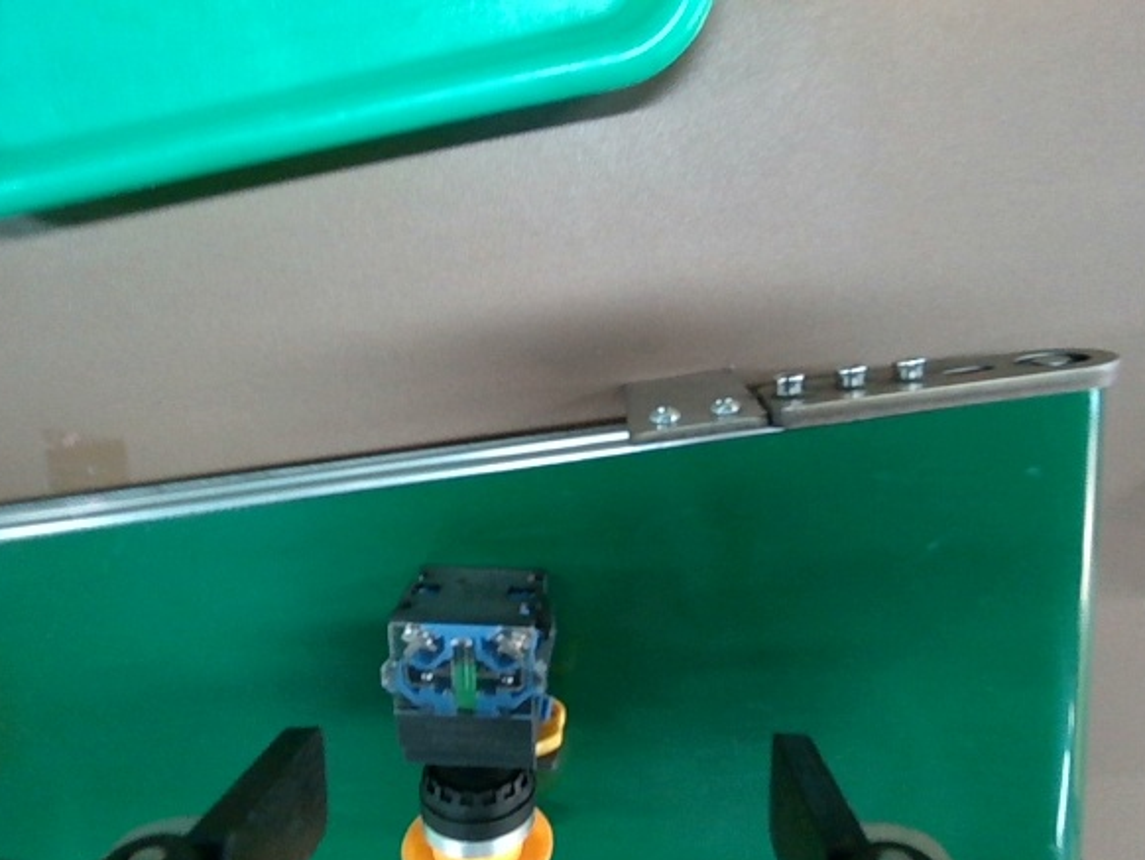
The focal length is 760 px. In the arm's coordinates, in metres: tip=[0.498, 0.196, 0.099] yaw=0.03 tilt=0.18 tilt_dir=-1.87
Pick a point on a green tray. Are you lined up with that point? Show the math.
Green tray: at (99, 97)
Where the gripper would land: (570, 665)
Gap right in the image ≈ -0.144 m
Gap up in the image ≈ 0.150 m
Image right, in the arm's axes = (cos(yaw), sin(yaw)) = (cos(0.03), sin(0.03)) = (1.000, 0.030)
Image up, in the arm's axes = (-sin(yaw), cos(yaw)) = (-0.030, 1.000)
Move = gap right · image right + gap up · image up = -0.144 · (1.000, 0.030) + 0.150 · (-0.030, 1.000) = (-0.148, 0.146) m
New position = tip + move = (0.498, 0.196) + (-0.148, 0.146) = (0.350, 0.342) m
Length of the move = √((-0.148)² + 0.146²) = 0.208 m
Lined up (within 0.02 m)? 0.208 ≥ 0.02, so no
